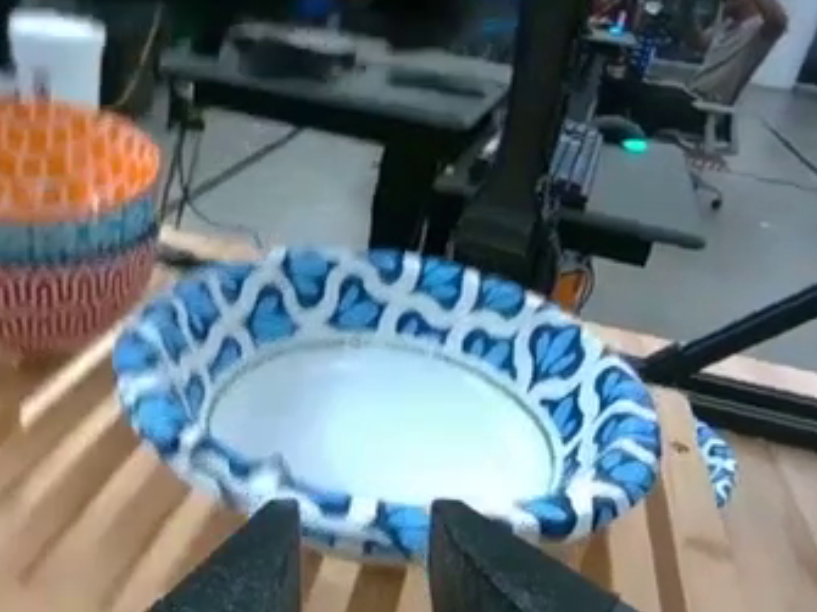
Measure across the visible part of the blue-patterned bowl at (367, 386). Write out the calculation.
True size ≈ 17.0 cm
Opposite edges: (121, 398), (655, 414)
Apparent size = √((655 - 121)² + (414 - 398)²) = 534 px
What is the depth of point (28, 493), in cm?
26.7
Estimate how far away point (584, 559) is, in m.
0.28
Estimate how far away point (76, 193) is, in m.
0.36
